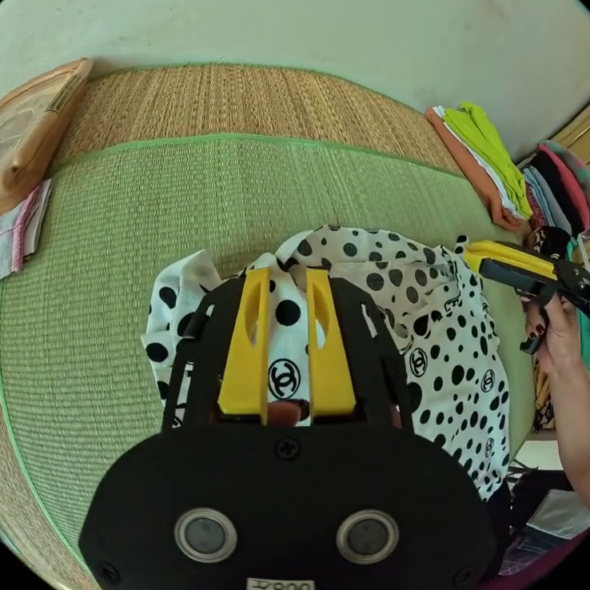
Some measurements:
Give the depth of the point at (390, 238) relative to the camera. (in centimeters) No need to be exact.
Roughly 24 cm.

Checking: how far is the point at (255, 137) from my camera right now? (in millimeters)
235 mm or so.

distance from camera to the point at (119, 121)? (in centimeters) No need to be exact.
18 cm, roughly.

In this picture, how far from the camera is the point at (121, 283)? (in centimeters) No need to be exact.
Estimated at 16 cm.

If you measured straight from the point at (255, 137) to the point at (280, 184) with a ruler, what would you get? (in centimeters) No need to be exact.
It's about 8 cm.

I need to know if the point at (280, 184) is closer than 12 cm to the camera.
no

